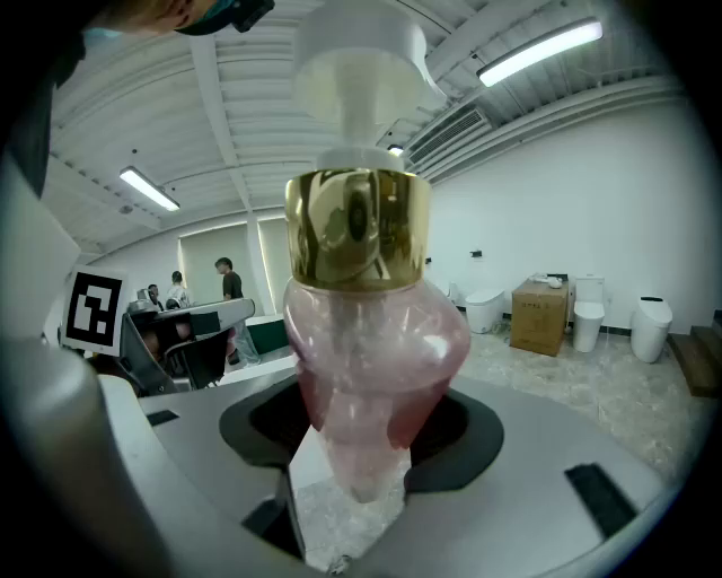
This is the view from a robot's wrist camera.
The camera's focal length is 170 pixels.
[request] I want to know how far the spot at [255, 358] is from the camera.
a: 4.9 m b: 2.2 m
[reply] b: 2.2 m
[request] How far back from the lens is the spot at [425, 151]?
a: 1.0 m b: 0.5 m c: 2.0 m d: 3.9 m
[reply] c: 2.0 m
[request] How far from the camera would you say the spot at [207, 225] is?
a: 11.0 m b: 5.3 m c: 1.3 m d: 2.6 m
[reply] d: 2.6 m
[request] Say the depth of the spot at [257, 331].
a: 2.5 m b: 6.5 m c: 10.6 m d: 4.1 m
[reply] a: 2.5 m
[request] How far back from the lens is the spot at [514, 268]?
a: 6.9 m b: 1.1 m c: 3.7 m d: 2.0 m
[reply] d: 2.0 m
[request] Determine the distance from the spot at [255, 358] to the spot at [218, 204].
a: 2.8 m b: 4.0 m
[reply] a: 2.8 m
